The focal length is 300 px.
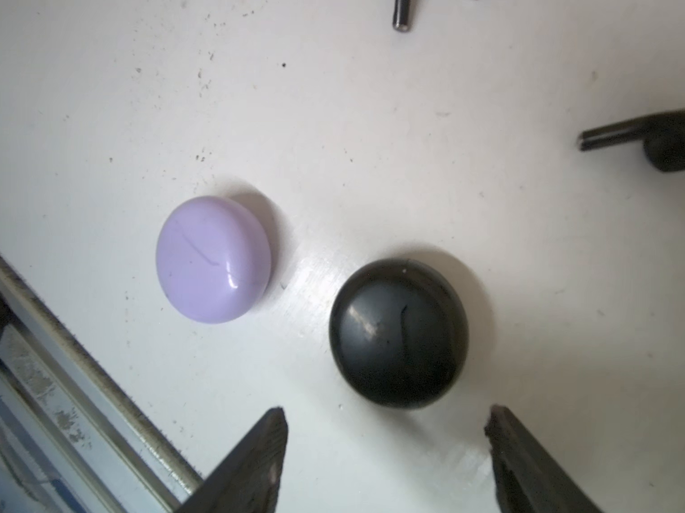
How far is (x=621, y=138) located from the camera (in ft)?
0.262

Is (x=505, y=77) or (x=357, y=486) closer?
(x=505, y=77)

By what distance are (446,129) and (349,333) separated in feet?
0.253

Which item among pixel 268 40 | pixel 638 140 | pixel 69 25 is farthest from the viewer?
pixel 69 25

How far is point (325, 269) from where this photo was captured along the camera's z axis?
128 mm

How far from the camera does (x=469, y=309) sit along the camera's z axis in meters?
0.106

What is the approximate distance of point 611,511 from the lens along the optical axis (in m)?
0.090

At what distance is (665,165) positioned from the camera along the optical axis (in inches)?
3.02

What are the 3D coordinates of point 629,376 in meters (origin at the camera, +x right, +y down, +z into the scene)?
(0.093, 0.037, 0.086)

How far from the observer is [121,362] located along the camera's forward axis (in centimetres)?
17.9

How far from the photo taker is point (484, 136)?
0.101 m

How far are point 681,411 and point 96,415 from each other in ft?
0.852

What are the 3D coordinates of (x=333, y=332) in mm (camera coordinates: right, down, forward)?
(-2, 25, 110)

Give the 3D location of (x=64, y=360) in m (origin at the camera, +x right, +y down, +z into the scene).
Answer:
(-0.149, 0.053, 0.191)

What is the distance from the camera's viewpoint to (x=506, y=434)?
0.073 metres

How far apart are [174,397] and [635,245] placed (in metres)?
0.205

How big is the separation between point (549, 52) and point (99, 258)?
0.738 ft

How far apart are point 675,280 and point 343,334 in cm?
10.8

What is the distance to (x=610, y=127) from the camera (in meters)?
0.081

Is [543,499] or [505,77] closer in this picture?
[543,499]

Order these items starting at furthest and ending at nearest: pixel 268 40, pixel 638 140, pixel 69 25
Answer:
pixel 69 25
pixel 268 40
pixel 638 140
